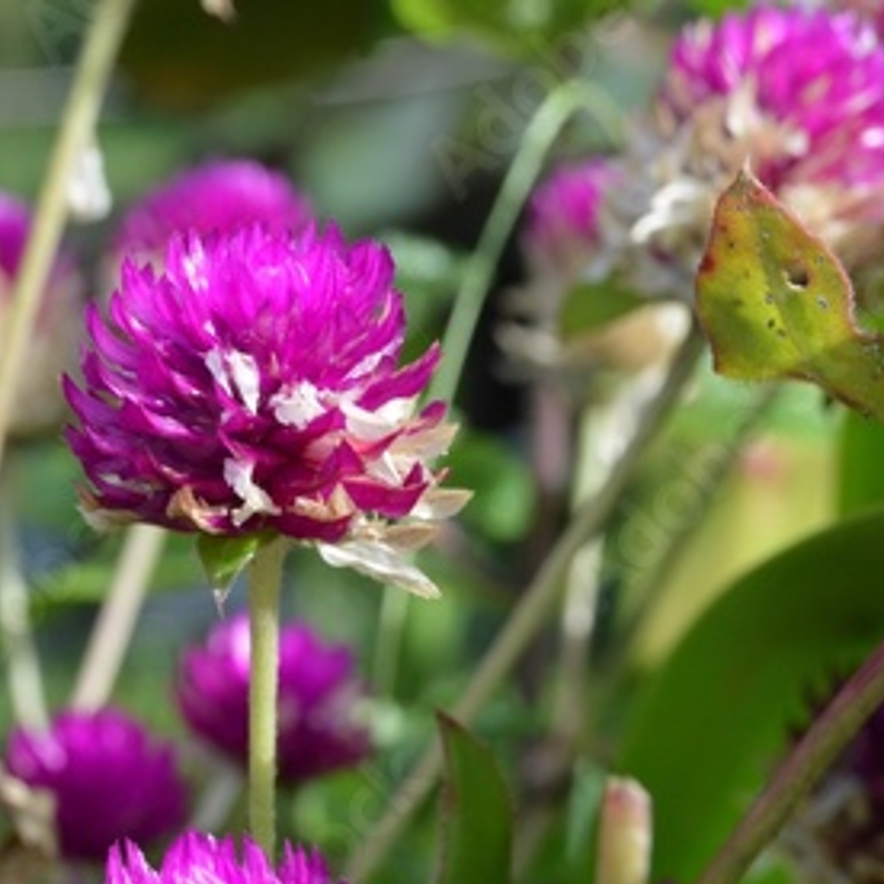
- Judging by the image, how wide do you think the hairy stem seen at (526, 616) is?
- 0.3 cm
